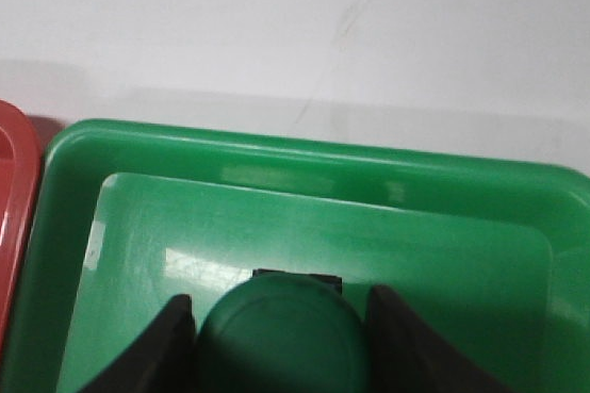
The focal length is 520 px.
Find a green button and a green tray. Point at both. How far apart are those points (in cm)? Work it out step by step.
Green button: at (282, 371), depth ≈ 10.5 cm
Green tray: at (500, 248), depth ≈ 22.3 cm
Difference in the image plane ≈ 9.4 cm
Depth difference = 22.3 - 10.5 = 11.8 cm
Straight-line distance = √(difference in the image plane² + depth difference²) = √(9.4² + 11.8²) = 15.1 cm
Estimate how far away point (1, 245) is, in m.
0.236
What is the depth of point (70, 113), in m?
0.286
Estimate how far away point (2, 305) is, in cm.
23.0
